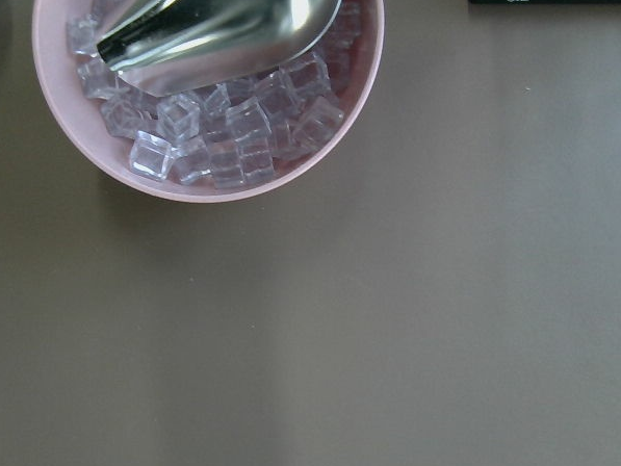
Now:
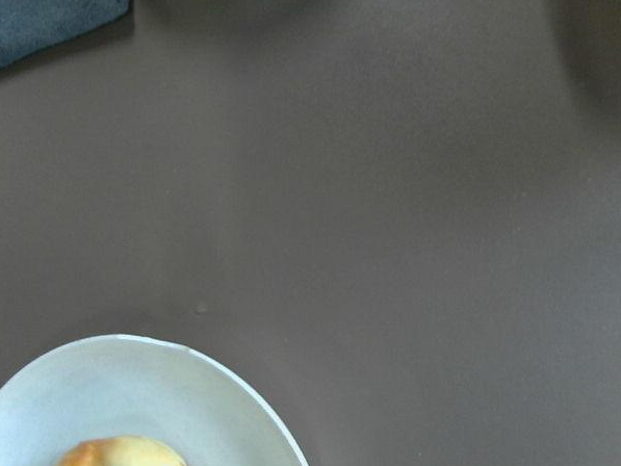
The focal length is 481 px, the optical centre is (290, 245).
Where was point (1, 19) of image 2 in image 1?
out of view
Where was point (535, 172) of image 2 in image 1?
[72, 236]
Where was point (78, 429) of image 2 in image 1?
out of view
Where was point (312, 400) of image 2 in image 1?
out of view
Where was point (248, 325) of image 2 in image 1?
out of view
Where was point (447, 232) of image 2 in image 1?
[18, 262]
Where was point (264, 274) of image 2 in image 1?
out of view
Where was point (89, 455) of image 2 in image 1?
out of view
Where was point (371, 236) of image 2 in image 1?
out of view
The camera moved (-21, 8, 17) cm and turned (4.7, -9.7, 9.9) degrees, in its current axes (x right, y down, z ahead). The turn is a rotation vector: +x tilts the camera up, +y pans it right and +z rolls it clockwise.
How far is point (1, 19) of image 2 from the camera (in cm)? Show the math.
Match in image 1: out of view, so can't triangulate
Estimated depth: about 29.1 cm
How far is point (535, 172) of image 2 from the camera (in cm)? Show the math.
Match in image 1: (72, 236)
Lens distortion: small
With the camera's turn undone = (72, 236) rotated by (-4.7, 9.7, -9.9) degrees = (168, 304)
Disparity in x = 168 - 535 = -367 px
Pixels from centre = 168 - 290 = -122 px
Depth = (focal length * move right - pixels from centre * move ahead) / disparity = (481 * (-21) - (-122) * 17) / (-367) = (-10101 - (-2074)) / (-367) = -8027 / (-367) = 21.9 cm
